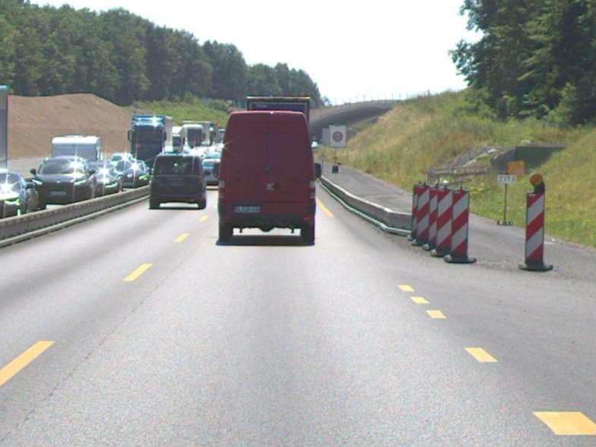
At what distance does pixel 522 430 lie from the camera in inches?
604

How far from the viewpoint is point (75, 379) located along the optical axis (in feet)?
61.4

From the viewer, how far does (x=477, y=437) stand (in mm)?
14892

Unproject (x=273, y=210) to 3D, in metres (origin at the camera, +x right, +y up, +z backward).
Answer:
(-0.48, 0.24, -50.81)

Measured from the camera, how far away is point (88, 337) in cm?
2332

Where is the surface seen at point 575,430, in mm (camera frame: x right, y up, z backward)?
(1640, -1218, -15331)

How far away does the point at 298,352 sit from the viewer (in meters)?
21.6

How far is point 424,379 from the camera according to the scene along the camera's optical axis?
62.9 feet

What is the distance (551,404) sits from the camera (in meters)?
17.0

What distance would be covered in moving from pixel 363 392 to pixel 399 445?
343 centimetres

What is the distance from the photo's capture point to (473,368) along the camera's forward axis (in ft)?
65.4

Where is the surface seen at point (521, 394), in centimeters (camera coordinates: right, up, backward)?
(154, -117, -1785)

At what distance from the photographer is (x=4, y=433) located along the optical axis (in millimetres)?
14957
